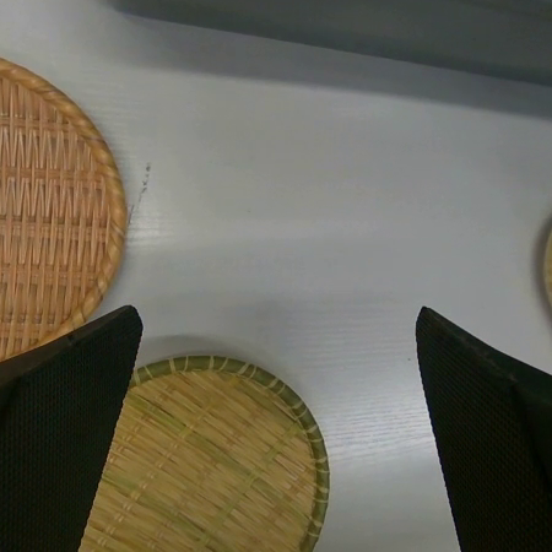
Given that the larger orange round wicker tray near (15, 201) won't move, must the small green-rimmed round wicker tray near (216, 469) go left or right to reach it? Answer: left
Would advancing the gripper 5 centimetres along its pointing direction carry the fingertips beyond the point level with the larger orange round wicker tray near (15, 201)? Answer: nope
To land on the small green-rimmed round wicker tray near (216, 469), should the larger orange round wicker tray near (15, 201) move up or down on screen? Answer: down
